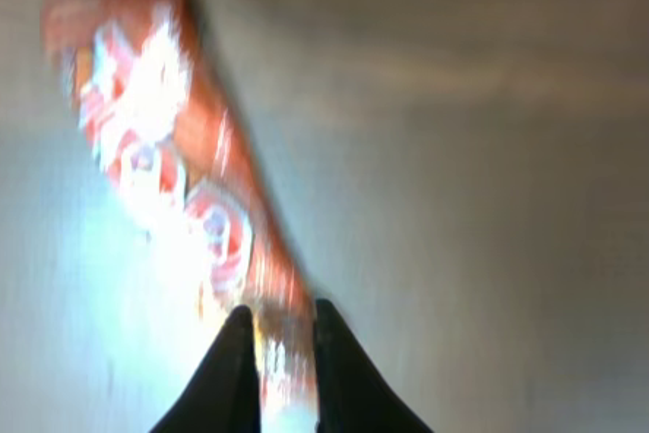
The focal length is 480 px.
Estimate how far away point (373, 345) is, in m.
0.212
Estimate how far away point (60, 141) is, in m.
0.171
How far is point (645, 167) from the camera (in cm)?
19.0
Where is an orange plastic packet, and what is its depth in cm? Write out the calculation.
Position in the image: (158, 123)
Edge pixels: (144, 229), (259, 182)
Size in the image = sqrt((259 - 144)**2 + (229 - 182)**2) = 124 px
Physical size ~ 4.8 cm
Depth = focal length * physical size / size in the image = 480 * 4.8 / 124 = 18.6 cm
